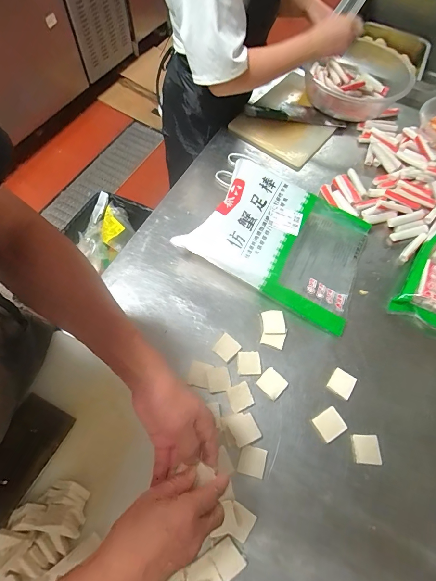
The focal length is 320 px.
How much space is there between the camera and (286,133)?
88.3 cm

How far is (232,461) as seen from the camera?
0.51 metres

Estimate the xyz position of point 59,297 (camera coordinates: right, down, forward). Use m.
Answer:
(-0.189, 0.009, 0.380)

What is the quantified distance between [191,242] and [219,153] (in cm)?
35.2

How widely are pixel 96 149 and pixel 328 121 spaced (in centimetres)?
173.3

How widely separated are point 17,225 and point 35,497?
0.39 metres

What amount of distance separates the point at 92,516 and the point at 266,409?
0.31 m

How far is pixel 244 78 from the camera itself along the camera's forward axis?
2.288ft

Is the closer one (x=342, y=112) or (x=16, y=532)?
(x=16, y=532)

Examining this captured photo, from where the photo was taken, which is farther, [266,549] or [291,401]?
[291,401]

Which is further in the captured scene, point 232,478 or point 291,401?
point 291,401

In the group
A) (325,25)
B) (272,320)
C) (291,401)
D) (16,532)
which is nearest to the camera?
(16,532)

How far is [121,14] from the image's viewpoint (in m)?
2.04

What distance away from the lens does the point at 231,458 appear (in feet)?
1.69

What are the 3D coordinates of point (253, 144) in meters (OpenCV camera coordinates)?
(0.096, -0.397, 0.862)

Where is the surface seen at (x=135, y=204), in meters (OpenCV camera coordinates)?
(-0.269, -0.280, 1.038)

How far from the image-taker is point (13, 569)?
419 millimetres

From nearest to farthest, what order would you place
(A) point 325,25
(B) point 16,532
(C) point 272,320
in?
(B) point 16,532 → (C) point 272,320 → (A) point 325,25

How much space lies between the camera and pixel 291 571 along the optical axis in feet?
1.52

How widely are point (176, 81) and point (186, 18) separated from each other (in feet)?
0.63

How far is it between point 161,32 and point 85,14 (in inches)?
23.84

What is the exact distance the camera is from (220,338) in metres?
0.61

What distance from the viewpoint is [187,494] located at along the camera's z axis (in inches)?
13.68
